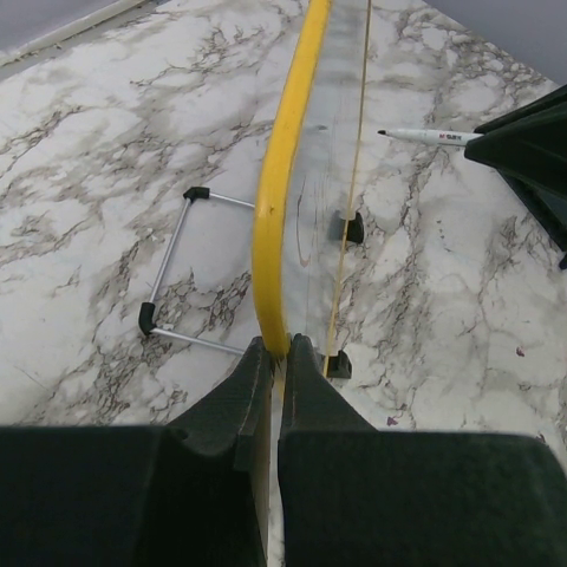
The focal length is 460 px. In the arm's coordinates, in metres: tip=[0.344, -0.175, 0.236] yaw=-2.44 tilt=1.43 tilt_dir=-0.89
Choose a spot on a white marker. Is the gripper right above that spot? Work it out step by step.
White marker: at (427, 136)
Where the gripper would land: (238, 470)
Offset right in the image ≈ 0.108 m
Offset up in the image ≈ 0.201 m
Image right, in the arm's axes = (cos(yaw), sin(yaw)) = (cos(-2.44), sin(-2.44)) = (-0.764, -0.645)
Image up, in the arm's axes = (-sin(yaw), cos(yaw)) = (0.645, -0.764)
Move = offset right · image right + offset up · image up = 0.108 · (-0.764, -0.645) + 0.201 · (0.645, -0.764) = (0.047, -0.223) m
Goal = tip + move = (0.344, -0.175) + (0.047, -0.223) = (0.391, -0.398) m
Distance to move = √(0.047² + (-0.223)²) = 0.228 m
Lined up (within 0.02 m)? 0.228 ≥ 0.02, so no
